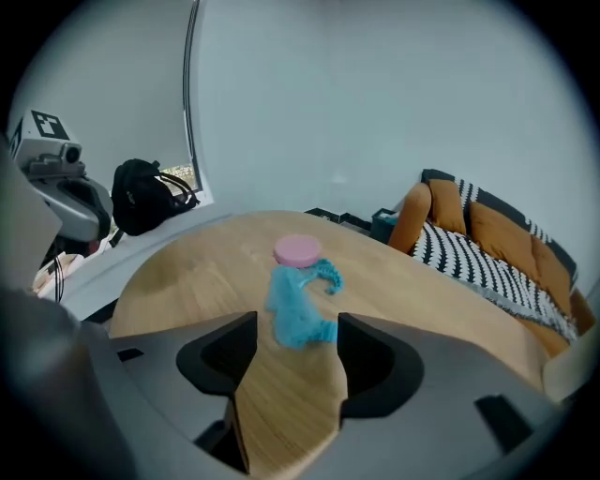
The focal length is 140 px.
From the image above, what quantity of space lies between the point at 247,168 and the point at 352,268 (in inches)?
32.14

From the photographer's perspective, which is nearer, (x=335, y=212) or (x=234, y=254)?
(x=234, y=254)

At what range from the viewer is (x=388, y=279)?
202 millimetres

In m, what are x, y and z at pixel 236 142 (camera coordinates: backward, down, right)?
(-0.637, -0.549, -0.322)

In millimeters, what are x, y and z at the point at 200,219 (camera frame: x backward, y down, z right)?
(-684, -134, -527)

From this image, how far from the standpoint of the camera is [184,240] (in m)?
0.290

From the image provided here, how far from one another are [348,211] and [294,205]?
504 millimetres

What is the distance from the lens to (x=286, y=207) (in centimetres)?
111.8

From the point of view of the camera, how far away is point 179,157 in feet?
2.112

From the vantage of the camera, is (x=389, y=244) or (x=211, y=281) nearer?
(x=211, y=281)

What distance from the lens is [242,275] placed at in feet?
0.694

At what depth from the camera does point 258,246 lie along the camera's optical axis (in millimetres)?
273

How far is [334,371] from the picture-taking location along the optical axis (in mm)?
108

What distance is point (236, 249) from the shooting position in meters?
0.264

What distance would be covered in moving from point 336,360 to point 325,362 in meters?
0.011

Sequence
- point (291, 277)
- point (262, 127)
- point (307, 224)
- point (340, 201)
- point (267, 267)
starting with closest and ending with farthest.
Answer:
point (291, 277)
point (267, 267)
point (307, 224)
point (262, 127)
point (340, 201)

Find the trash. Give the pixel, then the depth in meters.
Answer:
(295, 310), 0.154 meters

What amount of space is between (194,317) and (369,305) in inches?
9.04
